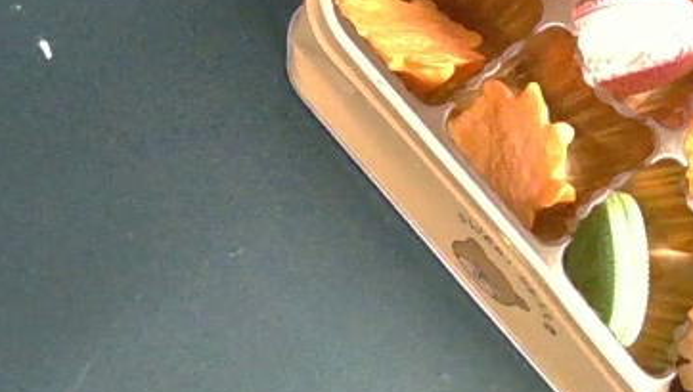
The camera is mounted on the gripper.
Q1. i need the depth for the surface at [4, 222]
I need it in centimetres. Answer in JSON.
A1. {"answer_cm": 22.9}

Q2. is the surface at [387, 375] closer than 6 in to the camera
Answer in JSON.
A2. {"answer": false}

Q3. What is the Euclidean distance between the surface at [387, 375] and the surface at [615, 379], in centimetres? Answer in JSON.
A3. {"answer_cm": 6.7}

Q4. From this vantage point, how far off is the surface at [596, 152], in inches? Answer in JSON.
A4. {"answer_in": 8.6}

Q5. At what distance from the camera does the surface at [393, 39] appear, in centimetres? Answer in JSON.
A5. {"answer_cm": 22.0}

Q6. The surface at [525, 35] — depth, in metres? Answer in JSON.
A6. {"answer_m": 0.211}

